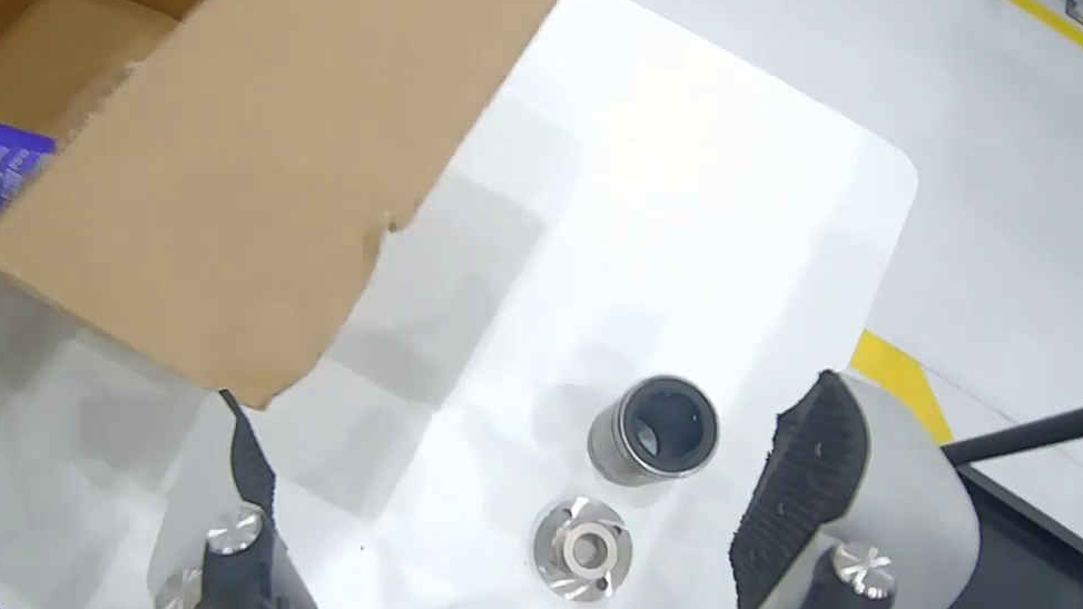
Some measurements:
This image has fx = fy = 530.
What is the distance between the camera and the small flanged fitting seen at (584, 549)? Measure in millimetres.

301mm.

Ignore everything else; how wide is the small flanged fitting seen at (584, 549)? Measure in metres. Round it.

0.06m.

